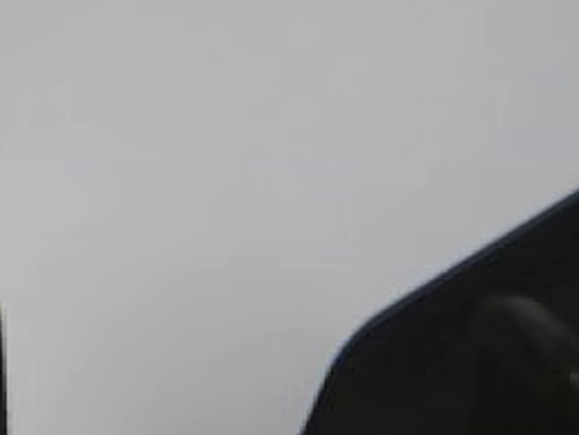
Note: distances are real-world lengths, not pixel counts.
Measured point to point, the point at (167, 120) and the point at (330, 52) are 6 centimeters apart.
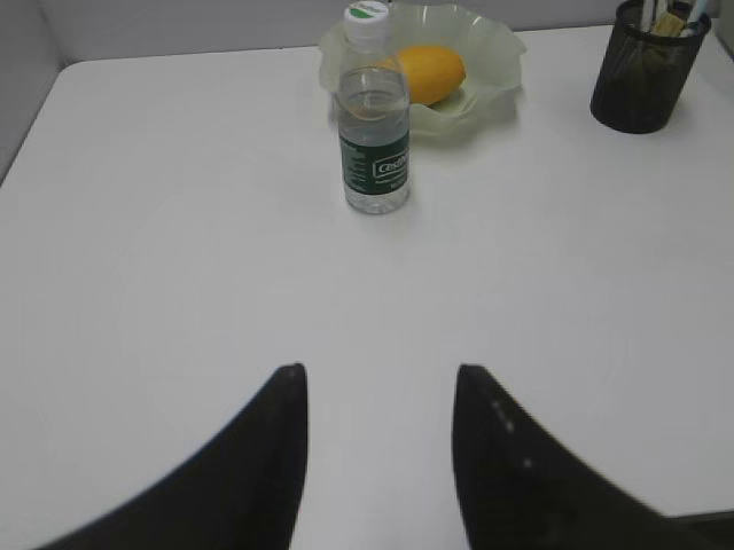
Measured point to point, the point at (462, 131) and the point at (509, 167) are 7 centimeters apart.
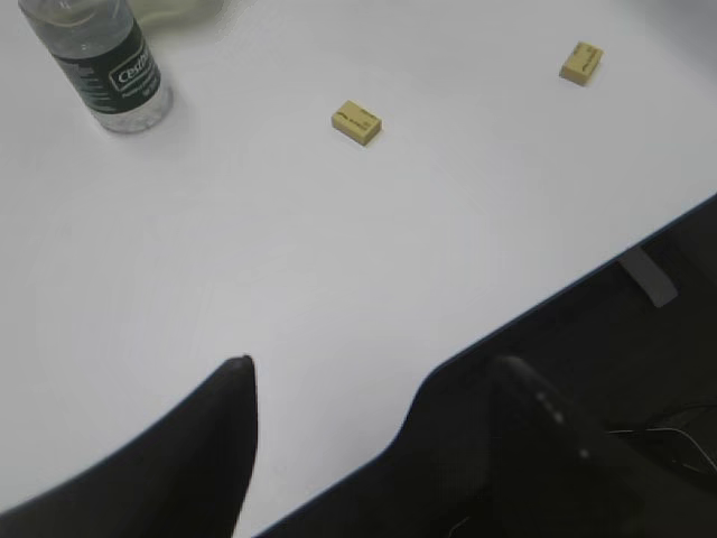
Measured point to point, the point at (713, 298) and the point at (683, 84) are 84 centimeters apart.
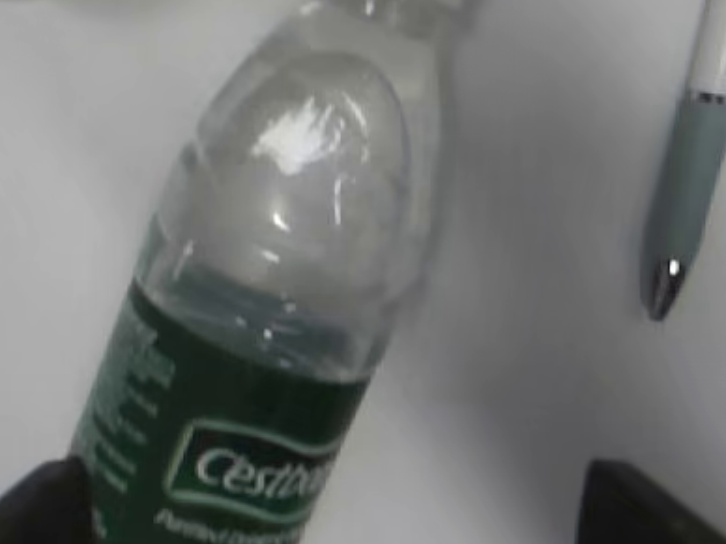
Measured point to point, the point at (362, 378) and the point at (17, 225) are 10 centimeters apart.
